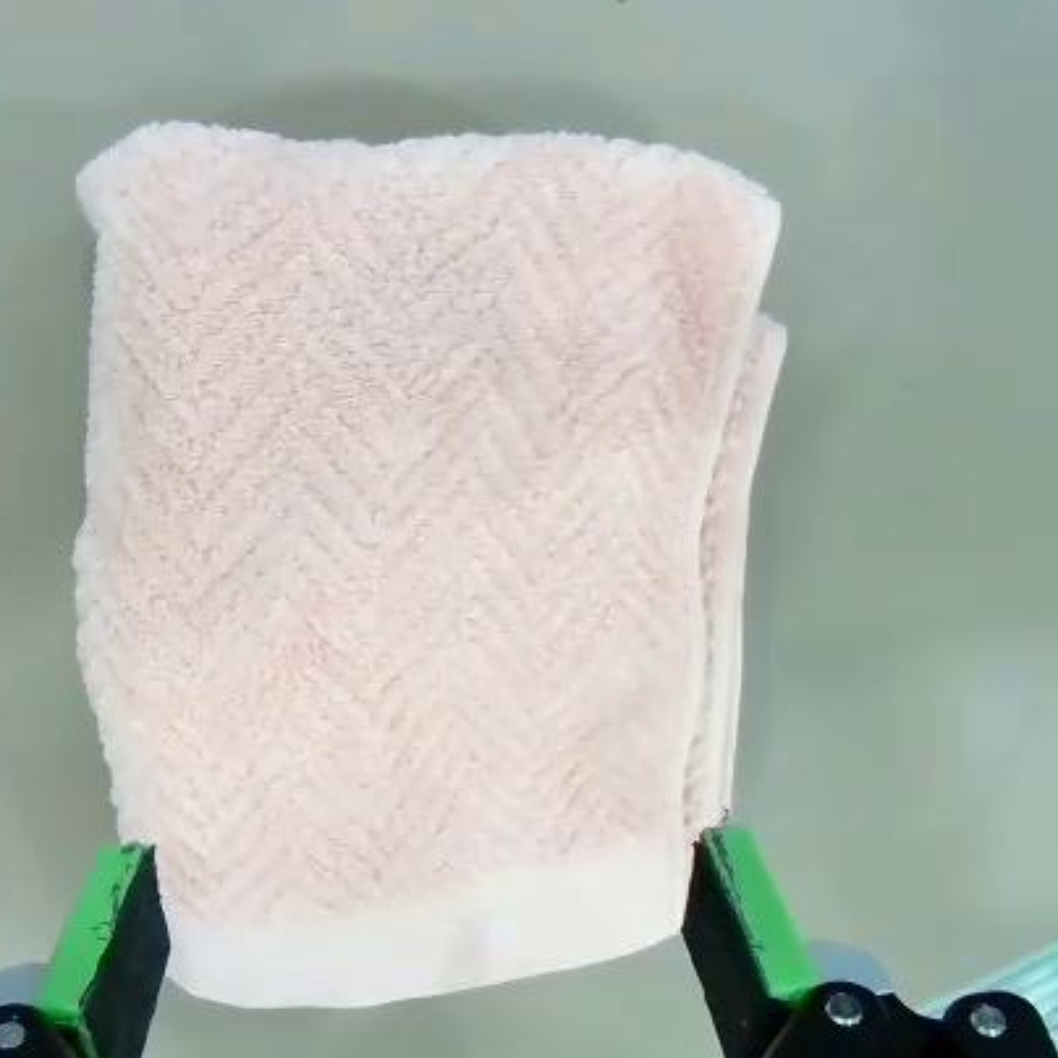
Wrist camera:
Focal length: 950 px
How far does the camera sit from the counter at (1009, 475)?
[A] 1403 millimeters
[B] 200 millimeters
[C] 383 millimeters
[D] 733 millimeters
[C] 383 millimeters
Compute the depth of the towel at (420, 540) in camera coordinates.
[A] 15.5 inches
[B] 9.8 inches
[B] 9.8 inches
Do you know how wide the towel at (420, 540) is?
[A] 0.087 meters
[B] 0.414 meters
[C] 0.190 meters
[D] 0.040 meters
[C] 0.190 meters
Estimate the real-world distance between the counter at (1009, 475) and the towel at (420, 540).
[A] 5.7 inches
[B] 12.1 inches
[B] 12.1 inches
